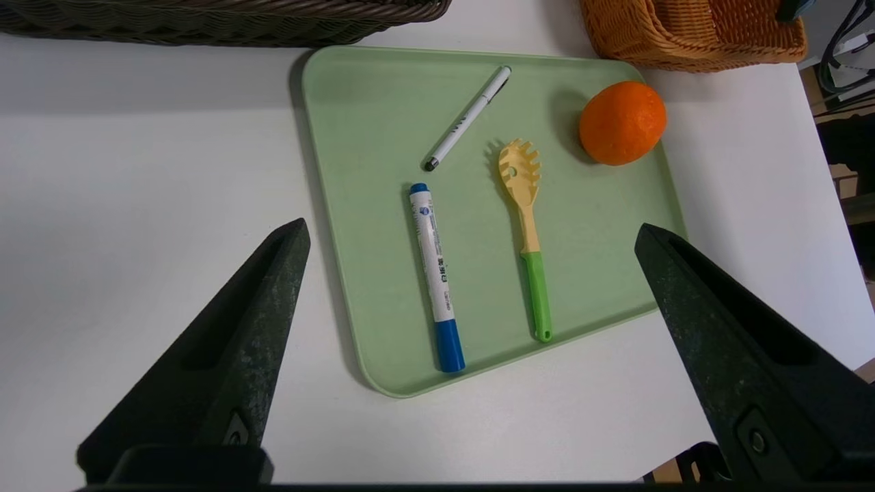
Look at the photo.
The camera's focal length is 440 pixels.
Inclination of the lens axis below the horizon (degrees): 62
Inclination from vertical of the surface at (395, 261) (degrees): 90
